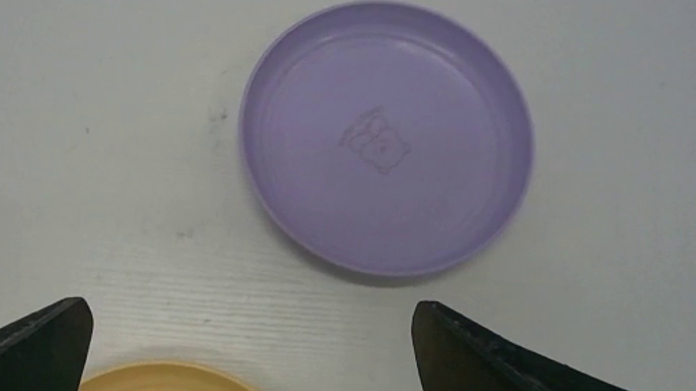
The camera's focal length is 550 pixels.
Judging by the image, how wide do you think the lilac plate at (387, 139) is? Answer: Best guess: 199 mm.
